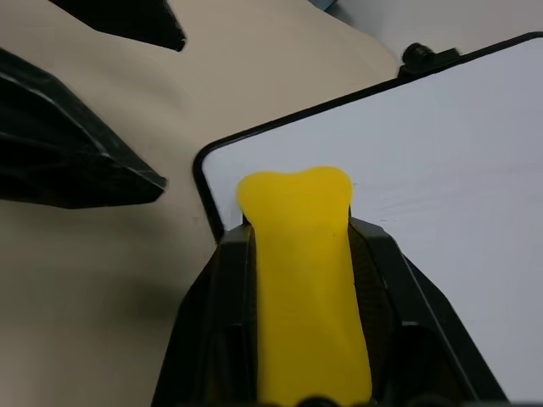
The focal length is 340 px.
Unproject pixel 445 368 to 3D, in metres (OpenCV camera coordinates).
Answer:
(0.031, 0.029, 0.057)

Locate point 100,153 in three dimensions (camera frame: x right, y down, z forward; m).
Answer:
(-0.035, -0.010, 0.070)

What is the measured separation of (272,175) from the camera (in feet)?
0.360

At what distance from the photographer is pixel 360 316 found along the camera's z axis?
8.1cm

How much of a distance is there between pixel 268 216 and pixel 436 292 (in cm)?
4.8

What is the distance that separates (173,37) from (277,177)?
0.238 feet

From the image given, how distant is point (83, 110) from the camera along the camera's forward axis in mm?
69

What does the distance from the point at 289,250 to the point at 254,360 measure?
0.103 ft

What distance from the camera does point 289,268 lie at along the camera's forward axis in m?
0.089

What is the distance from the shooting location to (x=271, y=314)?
0.084 metres

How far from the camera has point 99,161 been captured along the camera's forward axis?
0.072m

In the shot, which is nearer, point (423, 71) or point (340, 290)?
point (340, 290)

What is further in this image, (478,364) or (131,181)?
(131,181)

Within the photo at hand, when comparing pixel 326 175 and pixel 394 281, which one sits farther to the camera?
pixel 326 175

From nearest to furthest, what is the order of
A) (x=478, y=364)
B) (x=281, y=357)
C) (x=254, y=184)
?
(x=478, y=364), (x=281, y=357), (x=254, y=184)

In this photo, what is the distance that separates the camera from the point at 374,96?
13.8 centimetres

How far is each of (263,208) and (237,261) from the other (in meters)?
0.027

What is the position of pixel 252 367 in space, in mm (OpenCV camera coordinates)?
(-3, 32, 64)

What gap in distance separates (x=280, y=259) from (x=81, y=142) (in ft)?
0.179

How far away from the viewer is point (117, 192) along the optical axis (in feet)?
0.269

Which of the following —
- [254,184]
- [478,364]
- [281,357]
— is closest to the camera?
[478,364]

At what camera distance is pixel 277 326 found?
8.2 centimetres
